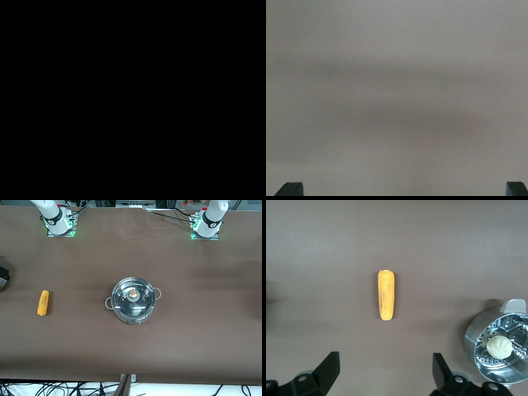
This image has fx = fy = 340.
Measure the spot at pixel <404, 58> to the spot at pixel <370, 108>, straight line. (Unit: inches) Format: JSON
=> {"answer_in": 4.4}
What's the distance to the spot at pixel <322, 82> from the camera position? (Unit: inches) Format: JSON
=> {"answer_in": 25.0}
Compute the depth of the spot at pixel <463, 34> in camera coordinates. (Unit: inches) Format: JSON
=> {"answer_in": 23.1}
what depth is the spot at pixel <393, 52> at
(Unit: inches) Format: JSON
=> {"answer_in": 23.9}
